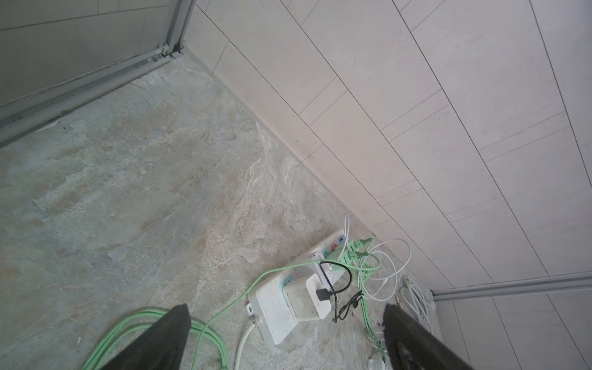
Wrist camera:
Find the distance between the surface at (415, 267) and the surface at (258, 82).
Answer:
approximately 83.2 cm
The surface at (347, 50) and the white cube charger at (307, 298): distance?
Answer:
approximately 43.5 cm
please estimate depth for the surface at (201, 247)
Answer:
approximately 30.8 cm
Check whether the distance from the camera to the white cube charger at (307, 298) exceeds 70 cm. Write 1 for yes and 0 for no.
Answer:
0
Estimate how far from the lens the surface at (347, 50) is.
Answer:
approximately 41.1 cm
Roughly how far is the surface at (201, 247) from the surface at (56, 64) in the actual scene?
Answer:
approximately 31.3 cm
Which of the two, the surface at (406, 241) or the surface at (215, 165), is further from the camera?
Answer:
the surface at (406, 241)
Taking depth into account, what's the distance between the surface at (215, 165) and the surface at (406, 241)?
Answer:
approximately 68.3 cm
